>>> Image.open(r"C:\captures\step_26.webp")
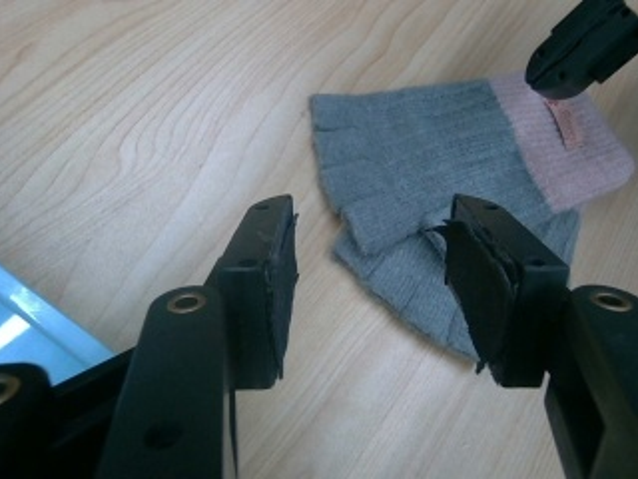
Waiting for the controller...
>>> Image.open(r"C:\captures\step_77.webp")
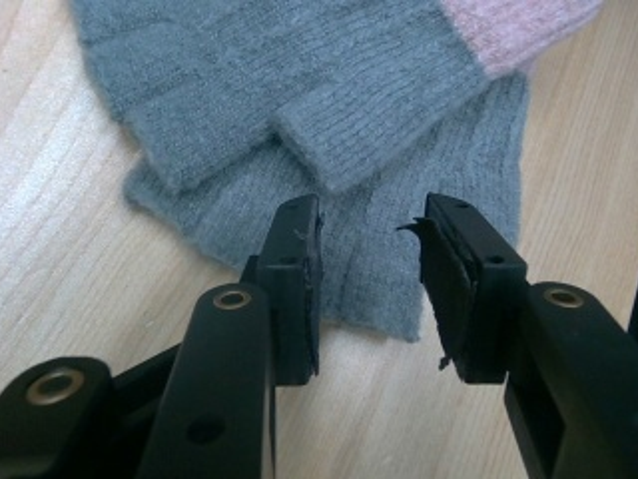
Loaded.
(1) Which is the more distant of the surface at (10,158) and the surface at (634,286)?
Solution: I'd go with the surface at (634,286).
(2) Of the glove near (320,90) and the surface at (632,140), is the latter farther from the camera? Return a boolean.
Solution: true
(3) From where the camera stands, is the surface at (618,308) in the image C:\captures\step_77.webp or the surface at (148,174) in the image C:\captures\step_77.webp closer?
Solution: The closer one is the surface at (148,174) in the image C:\captures\step_77.webp.
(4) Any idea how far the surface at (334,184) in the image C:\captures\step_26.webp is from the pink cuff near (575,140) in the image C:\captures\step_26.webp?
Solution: About 15.8 cm, straight-line.
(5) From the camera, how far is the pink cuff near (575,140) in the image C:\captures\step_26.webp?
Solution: It's about 25.4 cm away.
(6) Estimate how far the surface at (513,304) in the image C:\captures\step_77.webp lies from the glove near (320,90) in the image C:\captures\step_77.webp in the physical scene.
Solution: Around 7.5 cm, point to point.
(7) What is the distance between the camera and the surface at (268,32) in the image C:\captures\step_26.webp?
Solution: Estimated at 25.0 cm.
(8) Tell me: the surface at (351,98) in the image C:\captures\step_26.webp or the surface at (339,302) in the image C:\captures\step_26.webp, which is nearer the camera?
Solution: I'd say the surface at (339,302) in the image C:\captures\step_26.webp.
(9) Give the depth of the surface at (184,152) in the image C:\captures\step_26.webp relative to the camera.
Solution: Somewhere near 21.5 cm.
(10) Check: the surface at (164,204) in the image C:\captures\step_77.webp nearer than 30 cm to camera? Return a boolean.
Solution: true
